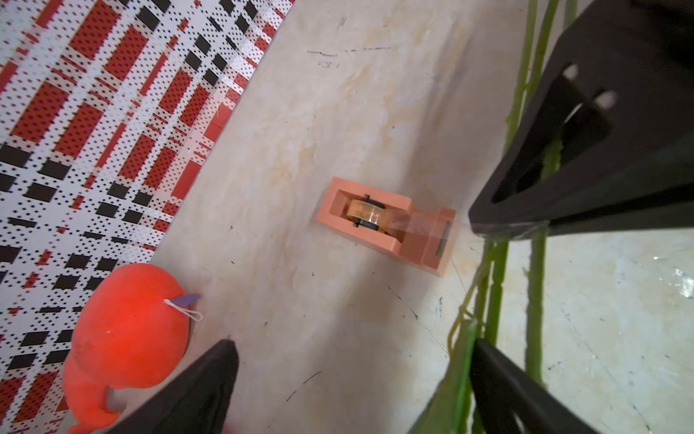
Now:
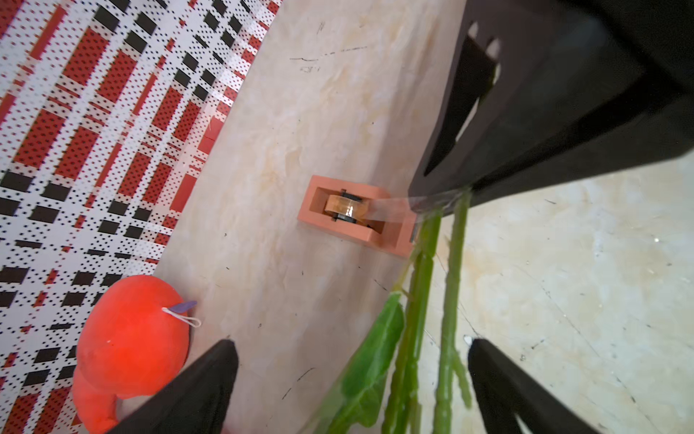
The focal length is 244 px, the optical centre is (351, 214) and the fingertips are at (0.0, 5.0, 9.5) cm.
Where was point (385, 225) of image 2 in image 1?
[406, 235]
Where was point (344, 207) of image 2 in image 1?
[368, 213]
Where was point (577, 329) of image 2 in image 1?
[595, 354]
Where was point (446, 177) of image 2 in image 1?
[527, 210]
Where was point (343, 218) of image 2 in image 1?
[365, 224]
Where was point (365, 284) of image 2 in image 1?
[378, 291]
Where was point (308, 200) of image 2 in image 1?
[327, 202]
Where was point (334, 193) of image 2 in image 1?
[357, 198]
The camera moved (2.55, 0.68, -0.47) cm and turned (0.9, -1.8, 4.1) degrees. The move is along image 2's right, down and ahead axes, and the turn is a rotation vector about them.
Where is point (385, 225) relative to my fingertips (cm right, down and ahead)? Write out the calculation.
Same point in image 1: (406, 235)
Lens distortion: small
Corrected for the turn = (406, 235) rotated by (-0.9, 1.8, -4.1) degrees = (416, 235)
Disparity in x = 416 − 385 = 31 px
Pixels from centre = 416 − 351 = 65 px
Depth = (focal length × move right − pixels from centre × move ahead) ÷ disparity = (244 × 2.55 − 65 × (-0.47)) ÷ 31 = (622.2 − (-30.55)) ÷ 31 = 652.75 ÷ 31 = 21.1 cm
Right of the camera = (x − centre x) × depth ÷ focal length = (385 − 351) × 21.1 ÷ 244 = 2.9 cm
Down from the camera = (y − centre y) × depth ÷ focal length = (225 − 214) × 21.1 ÷ 244 = 1.0 cm
From the fingertips = (right, down, depth) − fingertips = (2.9, 1.0, 21.1) − (0.0, 5.0, 9.5) = (2.9, -4.0, 11.6) cm
Would closing now pinch that exact spot? no
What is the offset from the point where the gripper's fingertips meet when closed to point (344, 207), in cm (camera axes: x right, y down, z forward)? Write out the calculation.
Same point in image 1: (368, 213)
Lens distortion: small
Corrected for the turn = (368, 213) rotated by (-0.9, 1.8, -4.1) degrees = (376, 215)
Disparity in x = 376 − 344 = 32 px
Pixels from centre = 376 − 351 = 25 px
Depth = (focal length × move right − pixels from centre × move ahead) ÷ disparity = (244 × 2.55 − 25 × (-0.47)) ÷ 32 = (622.2 − (-11.75)) ÷ 32 = 633.95 ÷ 32 = 19.8 cm
Right of the camera = (x − centre x) × depth ÷ focal length = (344 − 351) × 19.8 ÷ 244 = -0.6 cm
Down from the camera = (y − centre y) × depth ÷ focal length = (207 − 214) × 19.8 ÷ 244 = -0.6 cm
From the fingertips = (right, down, depth) − fingertips = (-0.6, -0.6, 19.8) − (0.0, 5.0, 9.5) = (-0.6, -5.6, 10.3) cm
Would closing now pinch that exact spot? no
